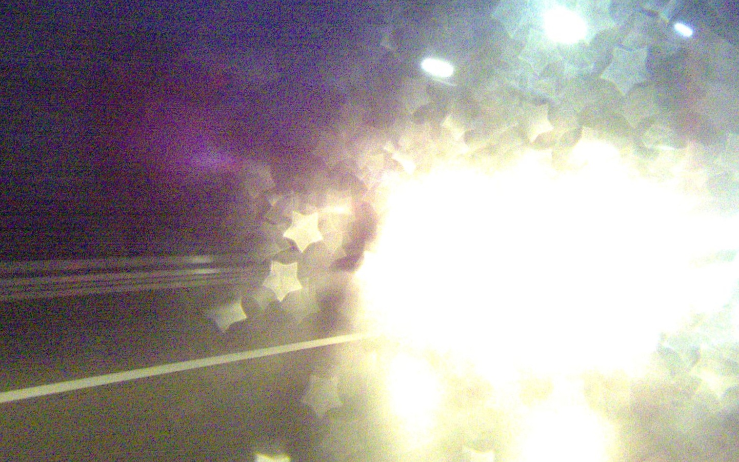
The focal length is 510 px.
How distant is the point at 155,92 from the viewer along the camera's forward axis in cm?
1115

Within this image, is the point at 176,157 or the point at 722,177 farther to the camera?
the point at 176,157

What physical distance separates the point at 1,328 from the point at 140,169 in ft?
18.2

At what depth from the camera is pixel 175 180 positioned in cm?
1193

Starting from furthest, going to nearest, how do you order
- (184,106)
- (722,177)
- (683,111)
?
(184,106)
(722,177)
(683,111)

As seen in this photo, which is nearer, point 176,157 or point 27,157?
point 27,157

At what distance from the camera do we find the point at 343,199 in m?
17.0

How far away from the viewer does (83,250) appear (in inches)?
314

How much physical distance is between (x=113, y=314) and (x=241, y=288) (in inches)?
82.1

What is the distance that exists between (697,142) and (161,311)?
8.30 meters

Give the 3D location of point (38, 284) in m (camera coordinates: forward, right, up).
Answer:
(7.57, -4.71, -0.73)

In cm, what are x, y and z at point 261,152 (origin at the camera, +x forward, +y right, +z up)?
(1395, -292, 206)

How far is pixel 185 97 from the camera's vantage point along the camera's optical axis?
12.8m

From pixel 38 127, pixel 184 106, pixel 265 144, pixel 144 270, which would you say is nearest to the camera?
pixel 144 270

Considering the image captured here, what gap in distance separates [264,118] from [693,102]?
9683mm

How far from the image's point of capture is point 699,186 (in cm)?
653

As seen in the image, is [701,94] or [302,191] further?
[302,191]

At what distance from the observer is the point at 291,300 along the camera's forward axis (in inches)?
374

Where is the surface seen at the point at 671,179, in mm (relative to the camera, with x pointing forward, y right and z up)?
(5981, 3677, 600)

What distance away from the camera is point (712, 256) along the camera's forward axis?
6.84m

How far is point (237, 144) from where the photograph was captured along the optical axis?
1419 cm

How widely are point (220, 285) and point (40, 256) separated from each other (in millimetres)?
2665

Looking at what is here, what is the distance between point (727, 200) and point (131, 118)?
41.3 feet
